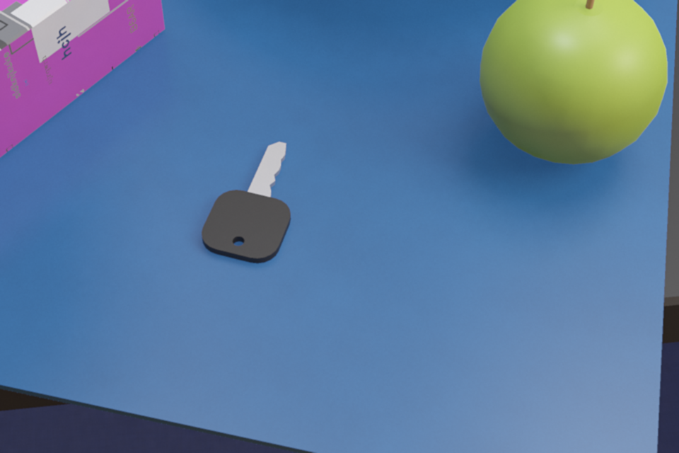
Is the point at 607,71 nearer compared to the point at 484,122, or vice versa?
the point at 607,71

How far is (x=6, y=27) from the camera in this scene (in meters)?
0.365

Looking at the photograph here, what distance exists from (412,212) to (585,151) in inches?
2.40

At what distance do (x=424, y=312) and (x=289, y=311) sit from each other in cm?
4.3

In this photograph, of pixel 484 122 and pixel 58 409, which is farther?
pixel 58 409

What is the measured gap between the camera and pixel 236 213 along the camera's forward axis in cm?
36.8

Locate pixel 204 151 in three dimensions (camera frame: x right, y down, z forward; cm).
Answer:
(-4.8, -2.7, 39.0)

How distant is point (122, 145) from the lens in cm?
39.1

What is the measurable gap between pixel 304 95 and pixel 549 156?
0.315 feet

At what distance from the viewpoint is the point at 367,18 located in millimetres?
437

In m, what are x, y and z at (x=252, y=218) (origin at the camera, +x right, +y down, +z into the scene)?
(-0.029, -0.003, 0.367)

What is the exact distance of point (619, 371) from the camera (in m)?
0.336

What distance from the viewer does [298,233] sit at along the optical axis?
0.367 meters

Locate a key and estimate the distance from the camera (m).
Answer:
[250,216], 0.368 m

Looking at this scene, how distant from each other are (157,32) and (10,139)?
0.076 metres

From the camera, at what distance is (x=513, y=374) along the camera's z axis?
0.335 meters

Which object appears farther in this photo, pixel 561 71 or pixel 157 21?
pixel 157 21

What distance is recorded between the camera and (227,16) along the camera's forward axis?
0.436 metres
